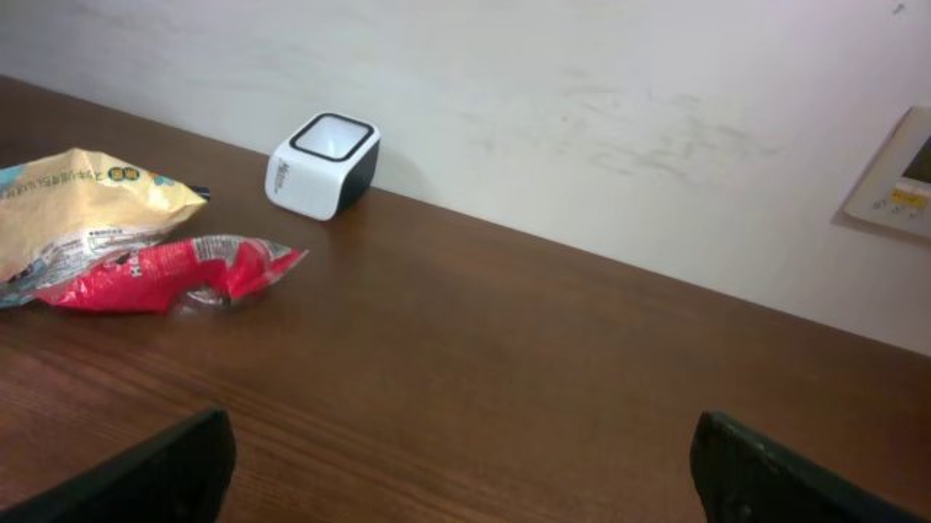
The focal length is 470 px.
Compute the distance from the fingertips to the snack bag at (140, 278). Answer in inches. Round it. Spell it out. twelve inches
